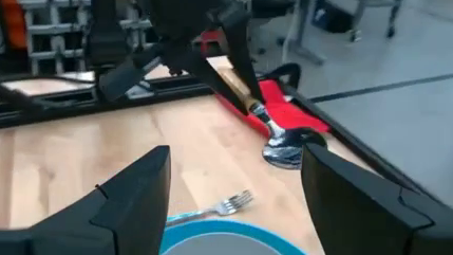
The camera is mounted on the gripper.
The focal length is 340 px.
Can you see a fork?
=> yes
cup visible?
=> no
